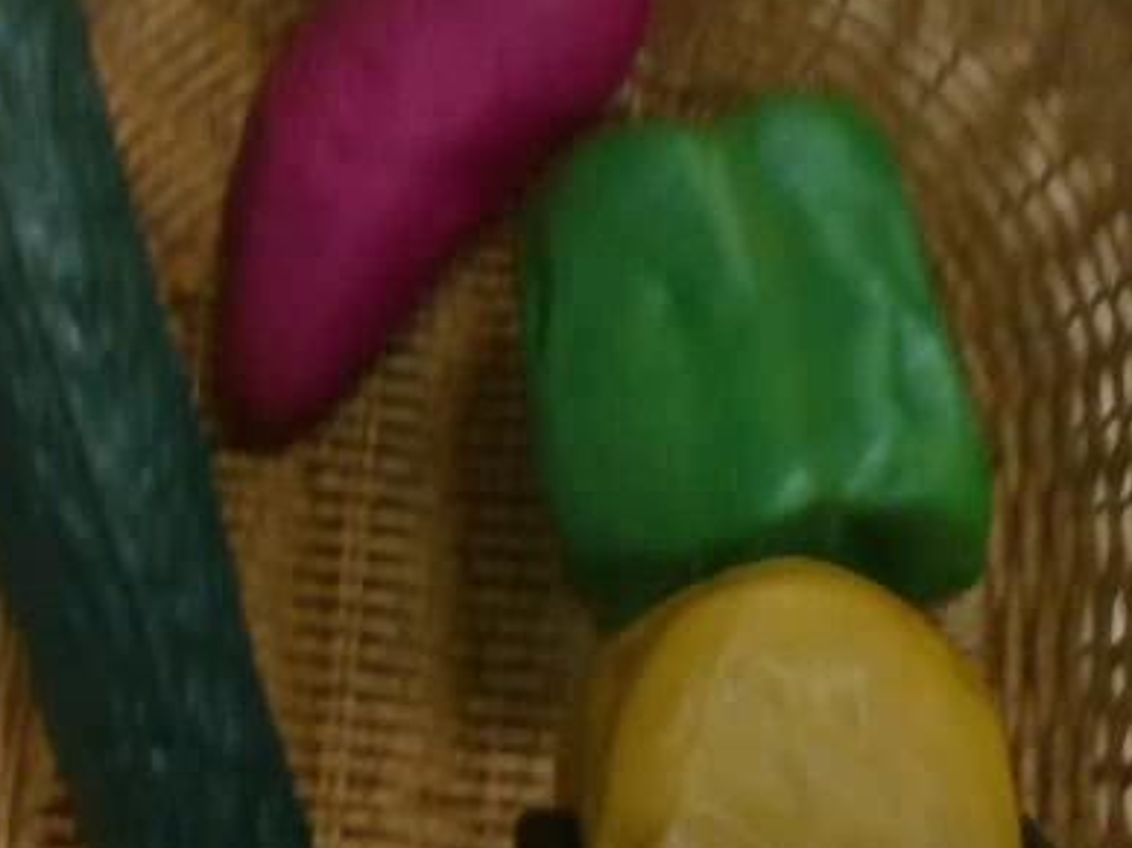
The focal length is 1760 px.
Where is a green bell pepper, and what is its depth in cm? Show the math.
Position in the image: (744, 355)
Edge pixels: (527, 390), (948, 338)
Span in the image = sqrt((948 - 527)^2 + (390 - 338)^2) = 424 px
Actual span: about 6.0 cm
Depth = focal length * actual span / span in the image = 1760 * 6.0 / 424 = 24.9 cm
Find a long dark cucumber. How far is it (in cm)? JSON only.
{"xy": [57, 466], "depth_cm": 24.4}
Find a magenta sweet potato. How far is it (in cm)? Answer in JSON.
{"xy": [422, 135], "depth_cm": 29.1}
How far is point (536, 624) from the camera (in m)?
0.322
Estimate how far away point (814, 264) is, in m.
0.252
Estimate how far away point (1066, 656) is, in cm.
28.9
